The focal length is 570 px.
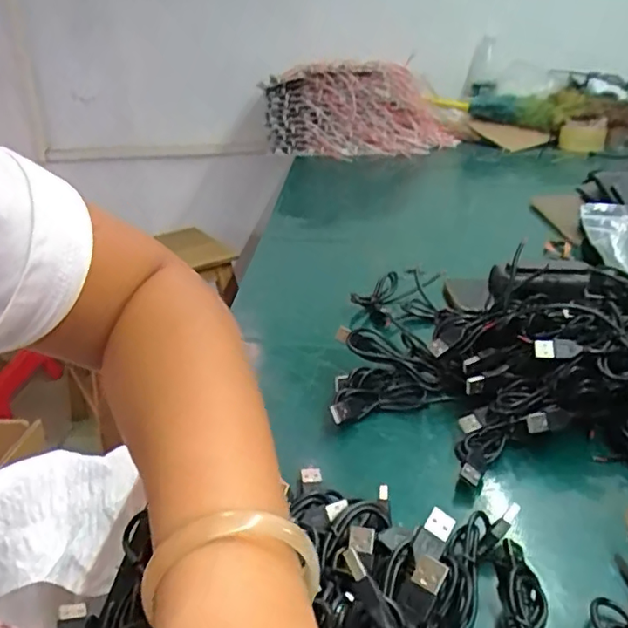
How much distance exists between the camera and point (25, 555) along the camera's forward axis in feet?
1.856

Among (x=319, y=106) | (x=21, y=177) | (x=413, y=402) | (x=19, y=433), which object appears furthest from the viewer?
(x=319, y=106)

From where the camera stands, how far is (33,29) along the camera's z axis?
1.358 m

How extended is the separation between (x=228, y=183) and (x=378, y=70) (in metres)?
0.444

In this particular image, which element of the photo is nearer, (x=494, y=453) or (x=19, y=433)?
(x=494, y=453)

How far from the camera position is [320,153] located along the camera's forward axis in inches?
49.43

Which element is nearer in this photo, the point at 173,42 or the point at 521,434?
the point at 521,434

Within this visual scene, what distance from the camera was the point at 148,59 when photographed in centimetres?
142.4

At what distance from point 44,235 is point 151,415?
9.2 cm

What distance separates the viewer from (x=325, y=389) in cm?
45.7

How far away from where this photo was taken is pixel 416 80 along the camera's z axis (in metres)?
1.248

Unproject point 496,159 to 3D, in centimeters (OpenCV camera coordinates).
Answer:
(39.1, -33.1, 122.5)

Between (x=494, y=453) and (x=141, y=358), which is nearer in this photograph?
(x=141, y=358)

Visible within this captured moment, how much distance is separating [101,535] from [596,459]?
0.502 meters

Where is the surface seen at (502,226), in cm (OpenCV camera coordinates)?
(34.5, -16.0, 104.5)

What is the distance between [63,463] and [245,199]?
89.8 cm

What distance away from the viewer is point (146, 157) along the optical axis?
1.460 m

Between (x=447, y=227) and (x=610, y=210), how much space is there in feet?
1.888

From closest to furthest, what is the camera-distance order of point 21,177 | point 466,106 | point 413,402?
point 21,177
point 413,402
point 466,106

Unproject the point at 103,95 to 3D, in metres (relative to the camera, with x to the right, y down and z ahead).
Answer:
(-0.527, -0.547, 1.433)

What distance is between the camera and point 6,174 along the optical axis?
0.799 ft

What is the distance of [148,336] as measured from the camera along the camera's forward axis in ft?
0.868

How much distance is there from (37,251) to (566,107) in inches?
56.20
